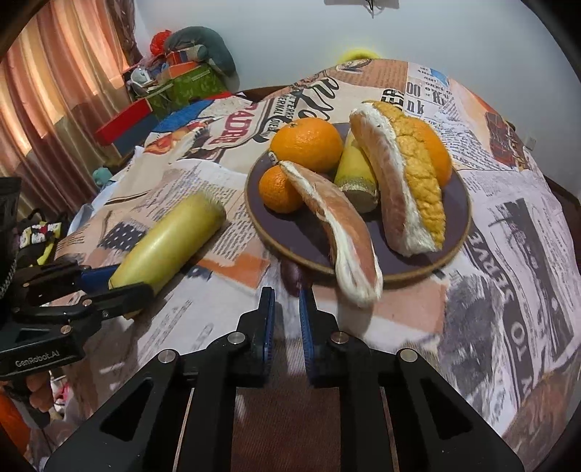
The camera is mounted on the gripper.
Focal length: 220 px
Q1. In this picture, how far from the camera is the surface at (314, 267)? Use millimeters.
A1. 125 mm.

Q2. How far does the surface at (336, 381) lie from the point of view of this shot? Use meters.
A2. 0.06 m or so.

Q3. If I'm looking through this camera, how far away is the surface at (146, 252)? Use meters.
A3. Close to 0.14 m.

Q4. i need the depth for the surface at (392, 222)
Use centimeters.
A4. It's about 13 cm away.

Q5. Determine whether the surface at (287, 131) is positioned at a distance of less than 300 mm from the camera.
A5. Yes.

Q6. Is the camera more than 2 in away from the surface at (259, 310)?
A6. Yes.

